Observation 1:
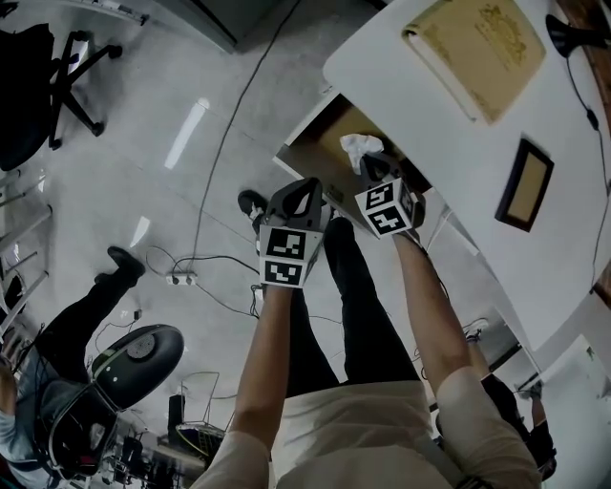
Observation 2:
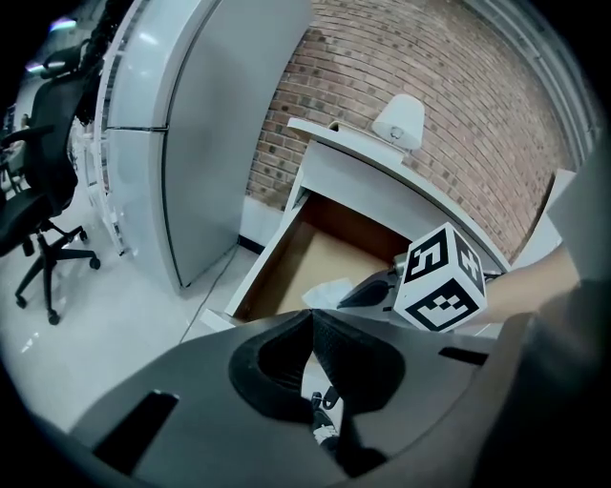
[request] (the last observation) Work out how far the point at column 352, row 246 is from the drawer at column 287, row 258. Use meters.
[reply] 0.183
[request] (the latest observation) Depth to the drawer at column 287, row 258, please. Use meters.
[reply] 0.315
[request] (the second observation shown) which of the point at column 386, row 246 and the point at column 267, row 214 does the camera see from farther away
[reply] point at column 267, row 214
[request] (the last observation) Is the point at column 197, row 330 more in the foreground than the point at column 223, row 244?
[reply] yes
